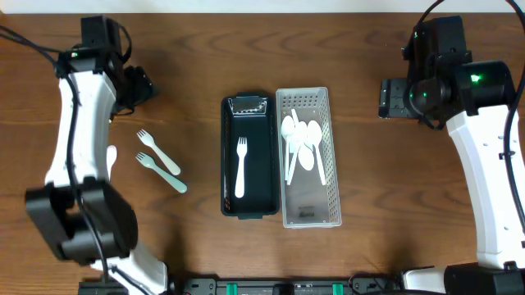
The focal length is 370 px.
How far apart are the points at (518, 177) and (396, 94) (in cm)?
24.9
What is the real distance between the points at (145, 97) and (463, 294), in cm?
61.7
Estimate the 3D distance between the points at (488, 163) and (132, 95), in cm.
59.5
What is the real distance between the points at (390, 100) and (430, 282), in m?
0.297
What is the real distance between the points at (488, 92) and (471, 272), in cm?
20.8
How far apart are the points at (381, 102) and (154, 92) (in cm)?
43.8
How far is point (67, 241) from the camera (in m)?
0.456
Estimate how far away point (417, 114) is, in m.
0.604
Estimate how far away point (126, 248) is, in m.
0.475
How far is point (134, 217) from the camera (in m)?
0.521
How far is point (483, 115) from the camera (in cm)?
42.6
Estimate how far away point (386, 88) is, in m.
0.641
